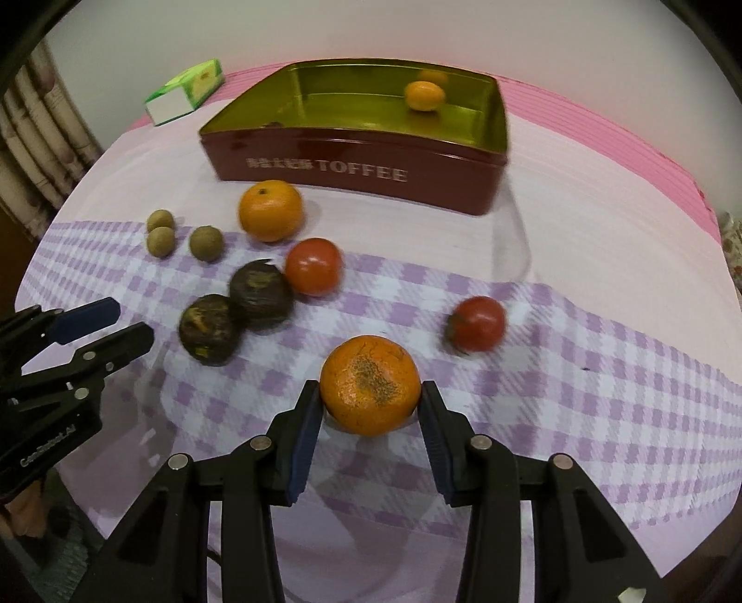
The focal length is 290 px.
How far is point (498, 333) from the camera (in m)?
0.12
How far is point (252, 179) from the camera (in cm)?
19.9
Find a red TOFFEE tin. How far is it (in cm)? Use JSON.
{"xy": [352, 171], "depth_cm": 17.2}
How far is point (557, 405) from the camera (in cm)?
11.4
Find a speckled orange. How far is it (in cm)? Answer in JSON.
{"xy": [369, 385], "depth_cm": 10.3}
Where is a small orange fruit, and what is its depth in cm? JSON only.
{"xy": [425, 96], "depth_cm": 21.3}
